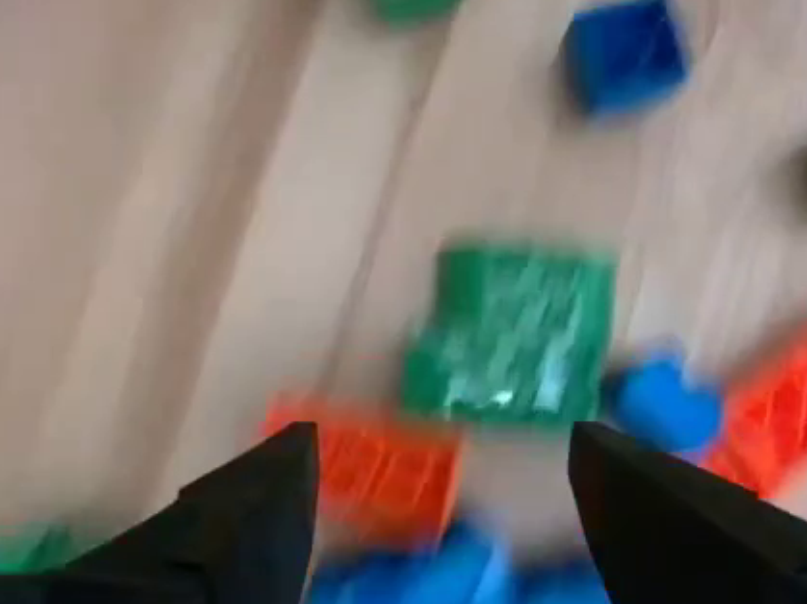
Would a block dropped immediately to the image-left of the green block @ [513, 337] crowd the space between the green block @ [513, 337] and the orange block @ [359, 472]? Yes.
Numbering them 1 and 2 from the left in this photo, which gets number 1, the green block @ [513, 337] or the orange block @ [359, 472]? The orange block.
If y grows downward from the top of the photo, does the green block @ [513, 337] have a bigger y than the orange block @ [359, 472]? No.
Pulling a blind down over this picture from the top, which disappears first: the green block @ [513, 337] or the orange block @ [359, 472]? The green block.
